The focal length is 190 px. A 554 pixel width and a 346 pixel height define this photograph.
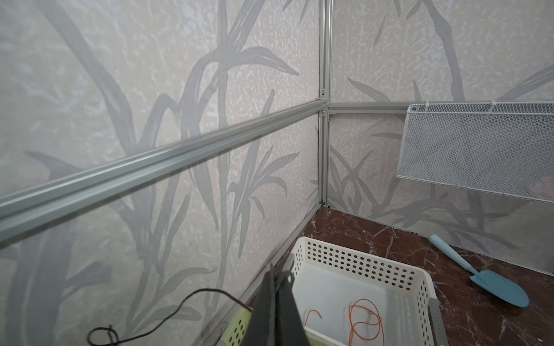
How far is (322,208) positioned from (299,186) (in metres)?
0.157

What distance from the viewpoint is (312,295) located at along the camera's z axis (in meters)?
0.476

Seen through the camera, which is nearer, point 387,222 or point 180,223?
point 180,223

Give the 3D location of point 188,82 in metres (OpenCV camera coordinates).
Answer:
(-0.144, -0.137, 0.317)

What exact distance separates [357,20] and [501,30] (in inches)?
12.94

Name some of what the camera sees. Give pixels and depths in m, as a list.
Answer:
- blue scoop (497, 284): 0.455 m

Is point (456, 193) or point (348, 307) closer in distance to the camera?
point (348, 307)

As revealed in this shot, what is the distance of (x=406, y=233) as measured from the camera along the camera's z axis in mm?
636

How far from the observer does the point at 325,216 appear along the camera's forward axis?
748mm

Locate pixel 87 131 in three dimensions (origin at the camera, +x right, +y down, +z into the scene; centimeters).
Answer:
(-22.3, -4.5, 22.8)

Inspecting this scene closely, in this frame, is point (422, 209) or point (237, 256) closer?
point (237, 256)

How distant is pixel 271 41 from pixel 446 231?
2.531 ft

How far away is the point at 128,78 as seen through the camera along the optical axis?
252 mm

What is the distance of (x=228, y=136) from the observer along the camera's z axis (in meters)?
0.355

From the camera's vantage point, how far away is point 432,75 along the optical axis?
0.532 m

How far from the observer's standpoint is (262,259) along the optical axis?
0.578 meters

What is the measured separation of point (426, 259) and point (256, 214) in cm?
49.2

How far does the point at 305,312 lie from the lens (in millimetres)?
442
